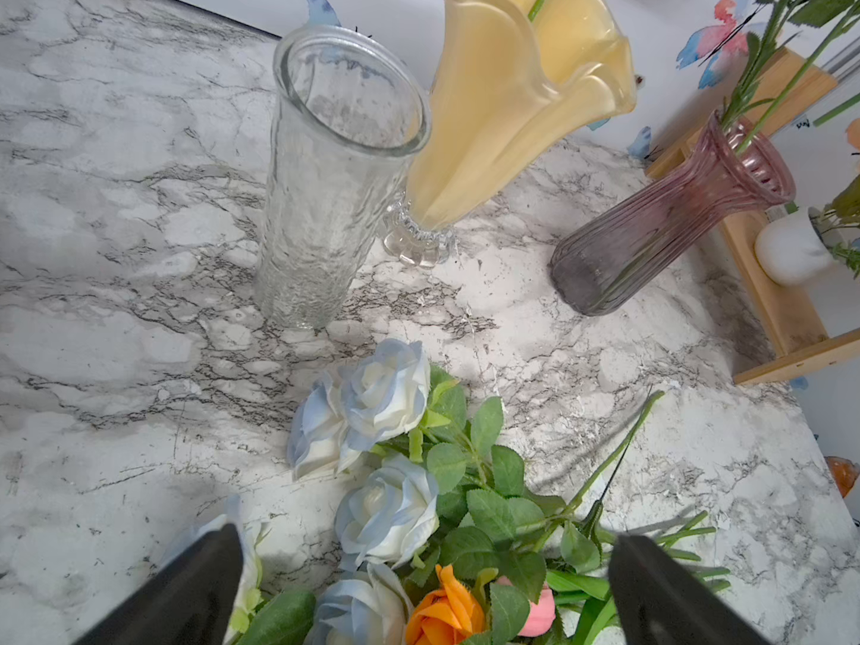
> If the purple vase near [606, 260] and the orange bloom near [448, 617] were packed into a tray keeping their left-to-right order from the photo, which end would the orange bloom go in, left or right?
Left.
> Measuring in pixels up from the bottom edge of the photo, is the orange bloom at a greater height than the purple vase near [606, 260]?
No.
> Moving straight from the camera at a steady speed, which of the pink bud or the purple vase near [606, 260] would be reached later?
The purple vase.
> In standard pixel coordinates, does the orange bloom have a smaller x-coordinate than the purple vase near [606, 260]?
Yes.
